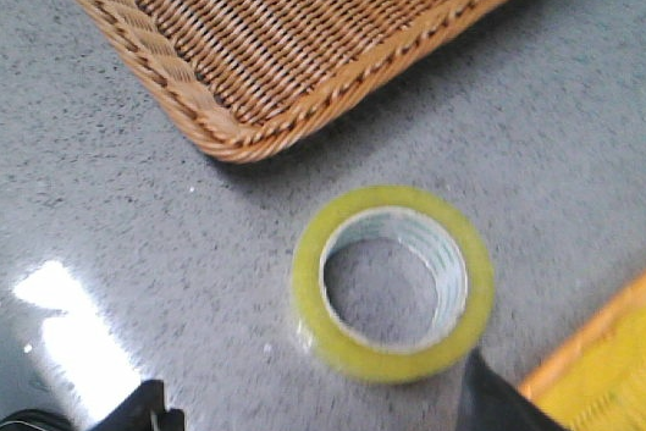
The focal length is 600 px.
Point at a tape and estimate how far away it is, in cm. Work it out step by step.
Position in the image: (403, 214)
Endpoints: (291, 284), (492, 284)
Size in pixels = 492 - 291 = 201 px
Real size ≈ 11.1 cm
Depth = focal length × real size / size in pixels = 600 × 11.1 / 201 = 33.1 cm
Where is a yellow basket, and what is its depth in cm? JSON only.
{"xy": [620, 383], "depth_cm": 35.9}
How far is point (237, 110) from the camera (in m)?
0.381
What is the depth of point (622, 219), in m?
0.402
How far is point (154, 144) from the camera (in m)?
0.385
